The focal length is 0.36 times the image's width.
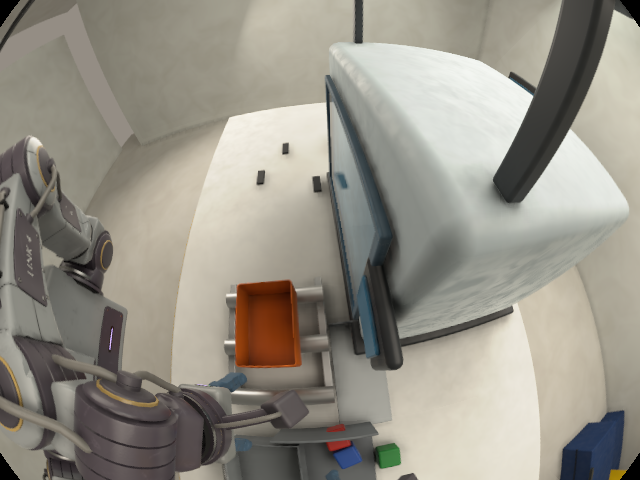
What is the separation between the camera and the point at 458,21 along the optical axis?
1.66 meters

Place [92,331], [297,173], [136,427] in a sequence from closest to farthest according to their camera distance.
[136,427] < [92,331] < [297,173]

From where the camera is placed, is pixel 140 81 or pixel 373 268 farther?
pixel 140 81

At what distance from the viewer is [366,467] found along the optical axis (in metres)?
0.36

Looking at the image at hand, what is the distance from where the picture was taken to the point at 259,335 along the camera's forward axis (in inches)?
20.18

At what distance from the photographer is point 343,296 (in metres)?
0.62

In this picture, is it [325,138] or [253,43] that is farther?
[253,43]

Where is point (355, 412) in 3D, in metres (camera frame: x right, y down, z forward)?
(0.086, 0.419, 0.450)

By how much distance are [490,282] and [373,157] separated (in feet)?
0.63

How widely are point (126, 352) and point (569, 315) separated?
3.74 m

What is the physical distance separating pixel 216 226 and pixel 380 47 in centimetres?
75.1

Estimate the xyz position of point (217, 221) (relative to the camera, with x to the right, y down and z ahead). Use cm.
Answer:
(-37.5, -6.8, 79.0)

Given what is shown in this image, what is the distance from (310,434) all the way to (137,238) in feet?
7.62

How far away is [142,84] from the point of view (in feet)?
6.62

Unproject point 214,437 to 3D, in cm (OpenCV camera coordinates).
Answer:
(-7.4, 13.9, 10.8)

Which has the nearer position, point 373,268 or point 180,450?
point 180,450

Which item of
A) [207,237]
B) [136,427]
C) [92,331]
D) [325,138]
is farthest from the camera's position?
[325,138]

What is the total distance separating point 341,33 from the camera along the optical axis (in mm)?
1996

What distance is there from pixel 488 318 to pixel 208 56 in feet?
11.40

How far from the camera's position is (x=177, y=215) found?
1903mm

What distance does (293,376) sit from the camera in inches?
20.15

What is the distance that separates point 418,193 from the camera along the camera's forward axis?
0.517ft

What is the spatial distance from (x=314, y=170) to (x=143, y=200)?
2.33 m
